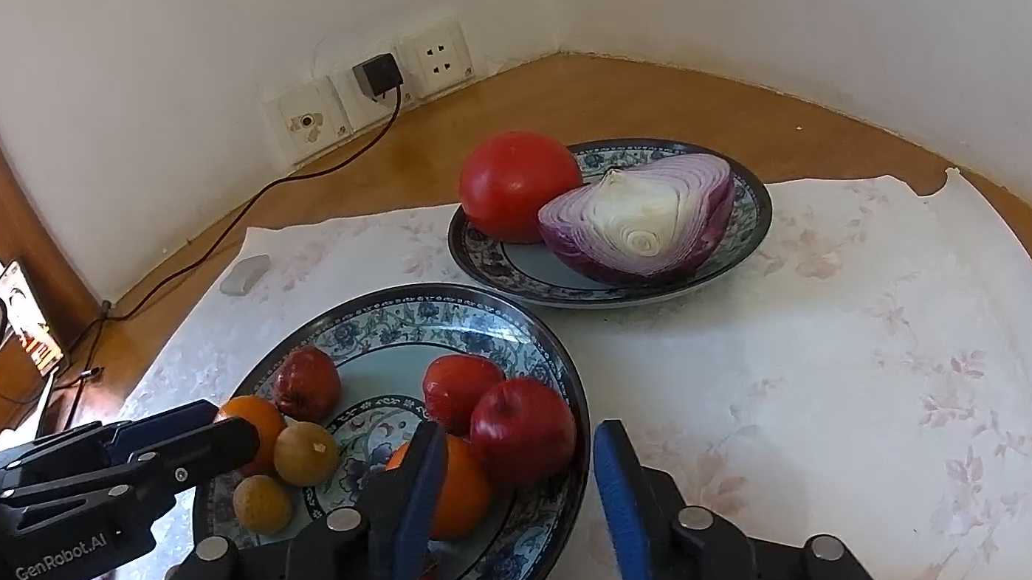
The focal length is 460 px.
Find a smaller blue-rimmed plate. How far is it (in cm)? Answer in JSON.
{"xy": [523, 271], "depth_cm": 22.4}
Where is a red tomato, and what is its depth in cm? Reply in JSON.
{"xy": [515, 172], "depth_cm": 21.7}
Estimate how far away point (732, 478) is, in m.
0.133
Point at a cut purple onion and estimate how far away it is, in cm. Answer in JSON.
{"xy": [651, 221], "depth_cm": 15.6}
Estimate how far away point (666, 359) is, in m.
0.174
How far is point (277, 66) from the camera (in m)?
0.419
